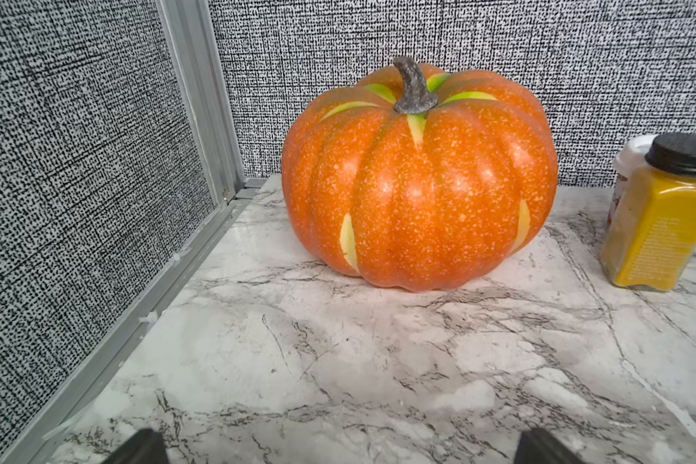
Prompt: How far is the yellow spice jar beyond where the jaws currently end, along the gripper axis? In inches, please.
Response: 6.6

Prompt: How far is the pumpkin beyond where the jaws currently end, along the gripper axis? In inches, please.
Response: 6.6

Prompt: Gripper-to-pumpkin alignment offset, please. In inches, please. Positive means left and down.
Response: [-2.1, -0.9]

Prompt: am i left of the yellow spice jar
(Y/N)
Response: Y

